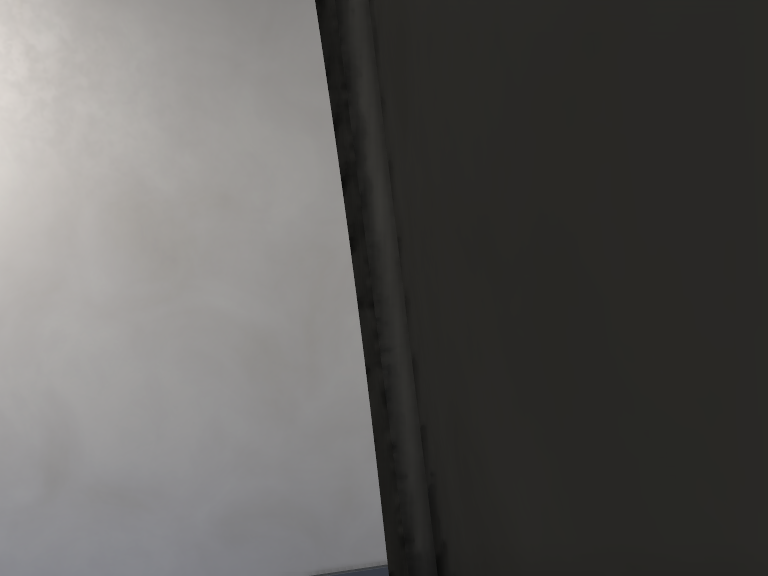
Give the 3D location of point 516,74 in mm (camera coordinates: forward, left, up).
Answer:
(246, -77, 124)

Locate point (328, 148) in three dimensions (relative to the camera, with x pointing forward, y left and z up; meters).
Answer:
(1.306, 0.171, 0.431)

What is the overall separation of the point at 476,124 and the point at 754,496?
0.953ft

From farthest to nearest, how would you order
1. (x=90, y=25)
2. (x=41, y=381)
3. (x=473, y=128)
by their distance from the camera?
(x=41, y=381) → (x=90, y=25) → (x=473, y=128)

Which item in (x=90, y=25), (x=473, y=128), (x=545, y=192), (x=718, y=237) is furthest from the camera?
(x=90, y=25)

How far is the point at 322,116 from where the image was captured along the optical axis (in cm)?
129.5

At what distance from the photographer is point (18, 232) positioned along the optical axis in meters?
1.294

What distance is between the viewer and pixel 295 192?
1.316 m

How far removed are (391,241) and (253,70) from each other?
0.660 m

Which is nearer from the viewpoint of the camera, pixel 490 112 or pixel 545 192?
pixel 545 192

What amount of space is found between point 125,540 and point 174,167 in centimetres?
123.9

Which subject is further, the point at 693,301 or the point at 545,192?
the point at 545,192

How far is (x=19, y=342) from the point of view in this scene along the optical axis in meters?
1.329

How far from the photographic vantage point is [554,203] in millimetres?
219

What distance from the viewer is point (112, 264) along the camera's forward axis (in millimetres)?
1316

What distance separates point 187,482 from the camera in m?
1.401

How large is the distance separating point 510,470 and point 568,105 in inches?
11.81

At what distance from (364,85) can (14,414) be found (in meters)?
1.521

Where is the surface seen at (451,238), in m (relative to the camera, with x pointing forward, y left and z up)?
(0.493, -0.079, 0.058)

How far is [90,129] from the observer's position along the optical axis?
127.1cm

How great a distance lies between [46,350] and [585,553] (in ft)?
5.292

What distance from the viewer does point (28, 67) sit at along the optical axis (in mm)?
1245
